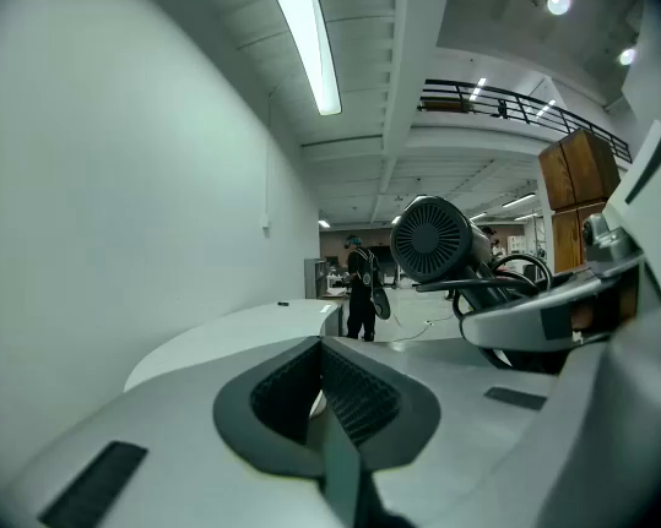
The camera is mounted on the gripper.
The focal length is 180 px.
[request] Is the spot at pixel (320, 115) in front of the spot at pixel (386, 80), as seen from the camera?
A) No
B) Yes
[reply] A
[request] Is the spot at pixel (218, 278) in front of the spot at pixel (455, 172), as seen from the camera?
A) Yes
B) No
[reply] A
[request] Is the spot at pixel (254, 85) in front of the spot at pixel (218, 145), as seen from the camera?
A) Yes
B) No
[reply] B
